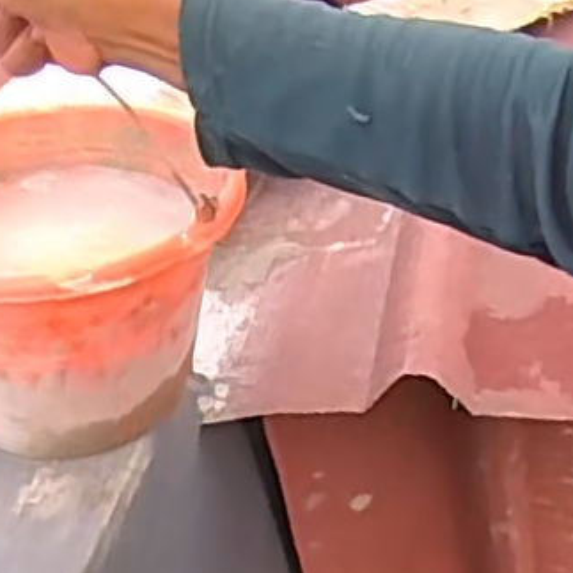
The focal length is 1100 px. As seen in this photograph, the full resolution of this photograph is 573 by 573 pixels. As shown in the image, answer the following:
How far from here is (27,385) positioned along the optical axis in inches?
25.70

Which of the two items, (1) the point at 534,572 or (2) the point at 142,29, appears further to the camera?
(1) the point at 534,572

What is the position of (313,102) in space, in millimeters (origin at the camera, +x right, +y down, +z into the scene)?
(12, -83, 492)

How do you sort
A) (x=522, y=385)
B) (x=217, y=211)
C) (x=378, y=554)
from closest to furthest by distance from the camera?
1. (x=217, y=211)
2. (x=522, y=385)
3. (x=378, y=554)

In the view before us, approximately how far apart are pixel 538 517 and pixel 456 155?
66.2 centimetres

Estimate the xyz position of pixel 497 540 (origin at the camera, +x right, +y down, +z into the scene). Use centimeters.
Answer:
(20.2, 24.2, 107.3)

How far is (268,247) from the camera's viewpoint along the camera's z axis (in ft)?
3.185

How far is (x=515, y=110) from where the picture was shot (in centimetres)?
45.6

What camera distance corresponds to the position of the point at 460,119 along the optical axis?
18.41 inches

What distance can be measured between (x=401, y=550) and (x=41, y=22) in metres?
0.713

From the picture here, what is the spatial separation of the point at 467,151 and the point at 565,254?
62 millimetres

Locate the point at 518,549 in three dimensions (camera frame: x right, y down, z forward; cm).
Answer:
(22.6, 25.5, 109.2)

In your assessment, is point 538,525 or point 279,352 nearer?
point 279,352

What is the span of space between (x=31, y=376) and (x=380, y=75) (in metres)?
0.292

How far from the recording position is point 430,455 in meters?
1.025

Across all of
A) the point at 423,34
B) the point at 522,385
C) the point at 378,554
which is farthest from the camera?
the point at 378,554

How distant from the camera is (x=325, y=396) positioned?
2.598 ft

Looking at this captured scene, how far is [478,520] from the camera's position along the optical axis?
3.506 ft

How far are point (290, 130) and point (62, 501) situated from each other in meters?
0.296

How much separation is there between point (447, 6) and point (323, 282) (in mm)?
392

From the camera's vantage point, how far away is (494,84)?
45.9cm

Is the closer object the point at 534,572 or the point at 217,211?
the point at 217,211

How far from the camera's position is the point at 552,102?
1.451ft
